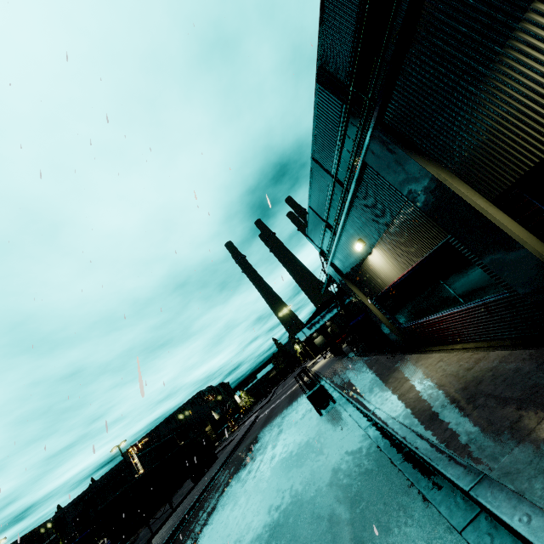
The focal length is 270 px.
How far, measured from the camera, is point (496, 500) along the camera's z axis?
3.02 metres

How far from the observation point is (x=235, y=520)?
380 inches

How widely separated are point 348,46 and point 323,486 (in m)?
19.0

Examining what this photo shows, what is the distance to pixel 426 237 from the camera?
6344 mm

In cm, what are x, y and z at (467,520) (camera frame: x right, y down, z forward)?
(240, 305, 333)

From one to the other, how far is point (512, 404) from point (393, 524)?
2614 mm

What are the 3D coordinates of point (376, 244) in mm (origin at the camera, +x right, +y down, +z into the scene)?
(3241, -853, 8398)

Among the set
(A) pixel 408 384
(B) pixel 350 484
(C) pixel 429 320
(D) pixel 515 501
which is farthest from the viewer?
(C) pixel 429 320

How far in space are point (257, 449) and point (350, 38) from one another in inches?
995

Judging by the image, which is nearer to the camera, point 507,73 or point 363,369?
point 507,73

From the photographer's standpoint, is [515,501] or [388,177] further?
[388,177]

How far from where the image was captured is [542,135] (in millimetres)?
3363

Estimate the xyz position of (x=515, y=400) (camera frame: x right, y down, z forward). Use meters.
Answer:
(3.75, 1.98, 4.19)

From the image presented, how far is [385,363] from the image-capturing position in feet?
40.0

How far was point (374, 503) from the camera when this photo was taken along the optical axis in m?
5.00

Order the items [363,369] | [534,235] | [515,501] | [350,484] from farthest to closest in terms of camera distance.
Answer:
[363,369]
[350,484]
[534,235]
[515,501]

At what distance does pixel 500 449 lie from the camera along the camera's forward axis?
3619 mm

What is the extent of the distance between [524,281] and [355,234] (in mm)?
4916

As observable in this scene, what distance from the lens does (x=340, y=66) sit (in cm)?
1550

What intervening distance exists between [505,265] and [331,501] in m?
6.12

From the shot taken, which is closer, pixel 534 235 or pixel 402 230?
pixel 534 235

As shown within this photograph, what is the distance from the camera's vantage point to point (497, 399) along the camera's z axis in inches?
178

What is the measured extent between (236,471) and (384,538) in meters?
16.4
